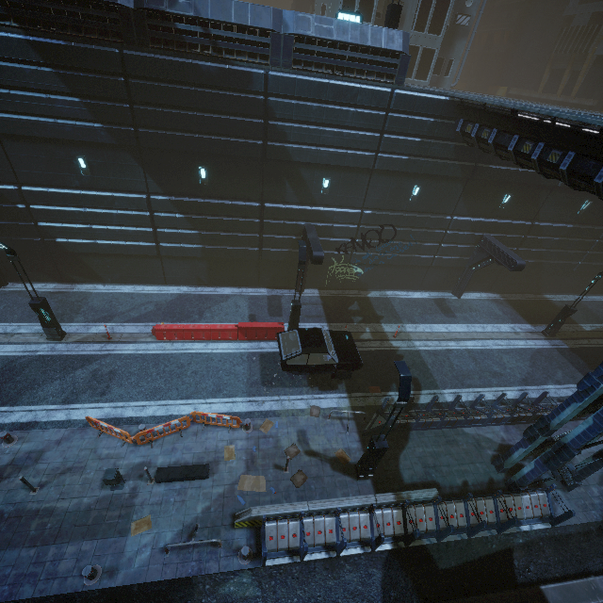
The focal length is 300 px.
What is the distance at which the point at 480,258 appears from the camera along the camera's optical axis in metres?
20.2

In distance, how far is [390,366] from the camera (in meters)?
16.6

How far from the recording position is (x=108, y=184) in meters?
15.6

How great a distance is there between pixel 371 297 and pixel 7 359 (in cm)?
2036

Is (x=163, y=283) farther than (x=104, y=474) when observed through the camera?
Yes

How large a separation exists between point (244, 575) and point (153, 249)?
16.0 meters

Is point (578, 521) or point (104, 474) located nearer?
point (104, 474)

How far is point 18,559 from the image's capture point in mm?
8883

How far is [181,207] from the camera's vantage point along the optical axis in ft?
54.3

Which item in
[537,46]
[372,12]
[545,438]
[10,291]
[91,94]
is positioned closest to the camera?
[545,438]

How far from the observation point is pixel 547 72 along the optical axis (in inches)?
1344

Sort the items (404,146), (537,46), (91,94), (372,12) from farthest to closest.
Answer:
(537,46)
(372,12)
(404,146)
(91,94)

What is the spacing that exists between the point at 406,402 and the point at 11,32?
2017 centimetres

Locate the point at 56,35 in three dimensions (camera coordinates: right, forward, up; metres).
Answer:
(-9.85, 12.10, 10.68)

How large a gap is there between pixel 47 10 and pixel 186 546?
2034cm

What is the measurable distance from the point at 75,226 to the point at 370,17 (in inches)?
1028

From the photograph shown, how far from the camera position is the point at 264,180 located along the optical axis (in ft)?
53.8

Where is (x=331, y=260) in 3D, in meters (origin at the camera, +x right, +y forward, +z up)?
(1.96, 19.94, 2.71)

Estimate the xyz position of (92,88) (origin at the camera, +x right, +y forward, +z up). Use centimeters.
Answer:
(-895, 1293, 915)

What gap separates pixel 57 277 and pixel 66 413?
10.1 metres

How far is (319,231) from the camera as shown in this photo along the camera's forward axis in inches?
728

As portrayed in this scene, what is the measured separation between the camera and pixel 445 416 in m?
13.2

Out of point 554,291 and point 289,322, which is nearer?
point 289,322
